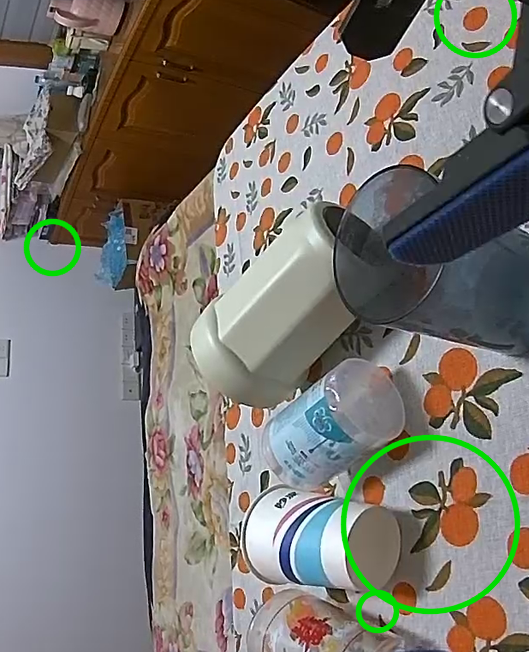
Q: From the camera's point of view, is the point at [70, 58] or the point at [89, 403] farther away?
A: The point at [89, 403]
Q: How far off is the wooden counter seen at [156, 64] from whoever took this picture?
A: 5.0 ft
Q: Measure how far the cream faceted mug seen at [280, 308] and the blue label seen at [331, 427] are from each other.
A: 0.3 ft
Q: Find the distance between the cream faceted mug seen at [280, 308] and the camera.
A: 1.1 ft
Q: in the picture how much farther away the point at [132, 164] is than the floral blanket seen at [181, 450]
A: 2.2 ft
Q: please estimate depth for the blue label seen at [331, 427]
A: 1.0 ft
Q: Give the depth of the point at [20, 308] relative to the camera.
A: 7.3 ft
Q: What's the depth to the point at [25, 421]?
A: 6.7 ft
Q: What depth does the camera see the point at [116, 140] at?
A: 6.0 ft
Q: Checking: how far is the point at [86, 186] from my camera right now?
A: 6.7 ft
